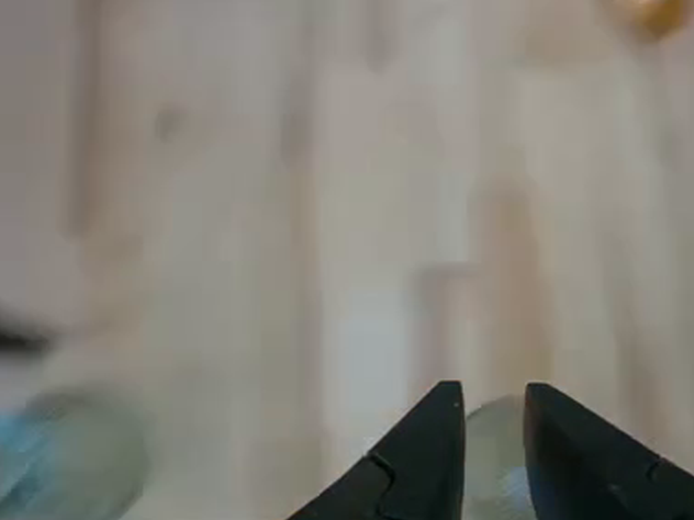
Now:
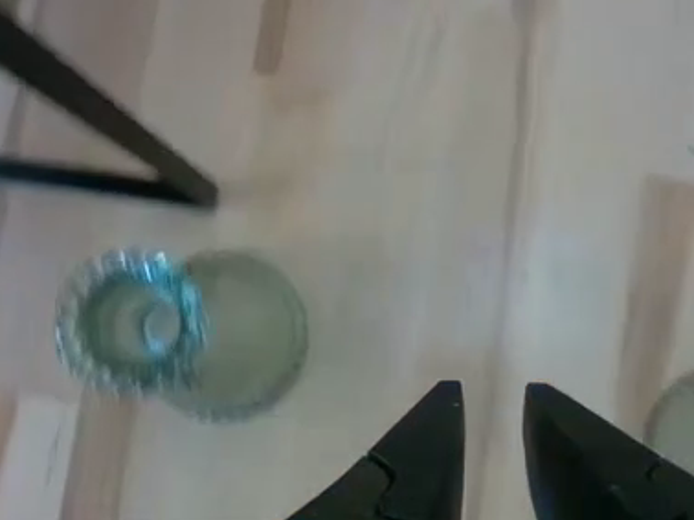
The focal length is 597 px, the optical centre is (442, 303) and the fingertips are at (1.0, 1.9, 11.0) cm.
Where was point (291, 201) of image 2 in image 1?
[117, 336]
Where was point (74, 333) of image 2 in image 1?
out of view
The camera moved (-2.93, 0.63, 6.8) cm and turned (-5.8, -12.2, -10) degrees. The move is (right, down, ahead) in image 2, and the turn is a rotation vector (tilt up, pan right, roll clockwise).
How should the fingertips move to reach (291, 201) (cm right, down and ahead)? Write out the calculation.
Match in image 1: (117, 336)
Lens distortion: small
Without the rotation = (117, 336) rotated by (5.8, 12.2, 10) degrees = (270, 234)
Disparity in y = 234 - 201 = 33 px
Pixels from centre = 234 - 303 = -69 px
Depth = (focal length · move down - pixels from centre · move ahead) / disparity = (597 · 0.63 - (-69) · 6.8) / 33 = (376.11 - (-469.2)) / 33 = 845.31 / 33 = 25.6 cm
Right of the camera = (x - centre x) · depth / focal length = (291 - 442) · 25.6 / 597 = -6.5 cm
Down from the camera = (y - centre y) · depth / focal length = (201 - 303) · 25.6 / 597 = -4.4 cm
Offset = (right, down, depth) - fingertips = (-6.5, -4.4, 25.6) - (1.0, 1.9, 11.0) = (-7.5, -6.3, 14.6) cm
Between the fingers? no
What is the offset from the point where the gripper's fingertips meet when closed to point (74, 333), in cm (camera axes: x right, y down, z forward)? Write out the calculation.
Match in image 1: out of view, so can't triangulate
Estimated depth ≈ 15.9 cm
Right of the camera = (x - centre x) · depth / focal length = (74 - 442) · 15.9 / 597 = -9.8 cm
Down from the camera = (y - centre y) · depth / focal length = (333 - 303) · 15.9 / 597 = 0.8 cm
Offset = (right, down, depth) - fingertips = (-9.8, 0.8, 15.9) - (1.0, 1.9, 11.0) = (-10.8, -1.1, 4.9) cm
Between the fingers? no
